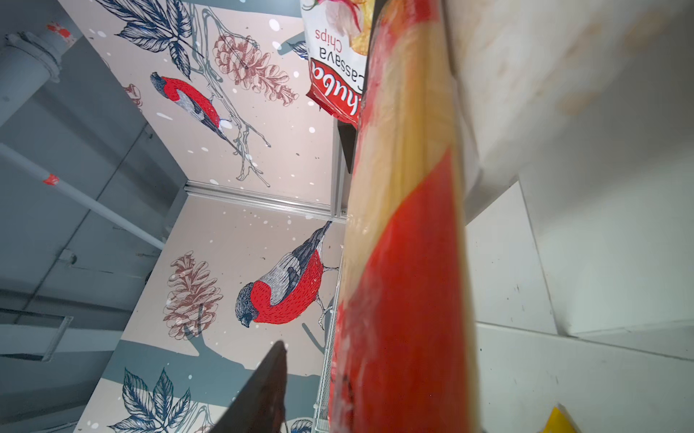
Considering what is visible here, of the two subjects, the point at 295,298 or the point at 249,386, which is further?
the point at 295,298

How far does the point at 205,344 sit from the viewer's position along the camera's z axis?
2.220ft

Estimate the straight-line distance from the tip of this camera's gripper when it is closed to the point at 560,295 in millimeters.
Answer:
239

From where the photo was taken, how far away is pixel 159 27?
0.445 m

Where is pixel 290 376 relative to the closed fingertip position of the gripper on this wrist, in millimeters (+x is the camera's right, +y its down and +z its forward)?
(-150, 365, 567)

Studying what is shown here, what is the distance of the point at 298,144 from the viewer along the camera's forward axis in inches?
24.88

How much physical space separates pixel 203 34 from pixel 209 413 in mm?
801

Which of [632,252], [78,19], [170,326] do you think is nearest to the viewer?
[632,252]

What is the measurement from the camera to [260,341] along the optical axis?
691mm

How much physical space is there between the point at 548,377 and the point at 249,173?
82.1 cm

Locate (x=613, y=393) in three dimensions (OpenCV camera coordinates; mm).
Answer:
(340, 215, 309)

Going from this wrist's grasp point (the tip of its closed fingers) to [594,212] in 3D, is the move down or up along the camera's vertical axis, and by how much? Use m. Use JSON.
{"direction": "up", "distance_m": 0.051}

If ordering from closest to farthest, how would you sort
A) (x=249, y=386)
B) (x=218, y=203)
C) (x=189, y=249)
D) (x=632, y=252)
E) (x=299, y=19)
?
(x=249, y=386), (x=632, y=252), (x=299, y=19), (x=189, y=249), (x=218, y=203)

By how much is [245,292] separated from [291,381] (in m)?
0.269

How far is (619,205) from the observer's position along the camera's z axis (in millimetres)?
187

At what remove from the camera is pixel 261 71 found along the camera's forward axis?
0.482 m

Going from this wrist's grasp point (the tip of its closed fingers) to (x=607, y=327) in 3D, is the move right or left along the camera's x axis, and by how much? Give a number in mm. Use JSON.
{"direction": "right", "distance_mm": 197}

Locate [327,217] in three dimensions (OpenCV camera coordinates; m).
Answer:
(-0.064, 0.015, 0.855)

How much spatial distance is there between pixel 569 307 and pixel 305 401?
2.131 ft

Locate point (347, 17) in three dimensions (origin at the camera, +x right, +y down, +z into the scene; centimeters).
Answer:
(0.1, -20.2, 26.8)

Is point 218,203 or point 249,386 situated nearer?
point 249,386

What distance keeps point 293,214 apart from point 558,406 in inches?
29.84

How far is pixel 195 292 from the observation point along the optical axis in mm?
731

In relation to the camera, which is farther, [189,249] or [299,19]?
[189,249]

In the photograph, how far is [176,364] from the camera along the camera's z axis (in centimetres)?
65.0

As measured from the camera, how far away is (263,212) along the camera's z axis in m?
0.856

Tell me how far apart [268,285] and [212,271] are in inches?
7.13
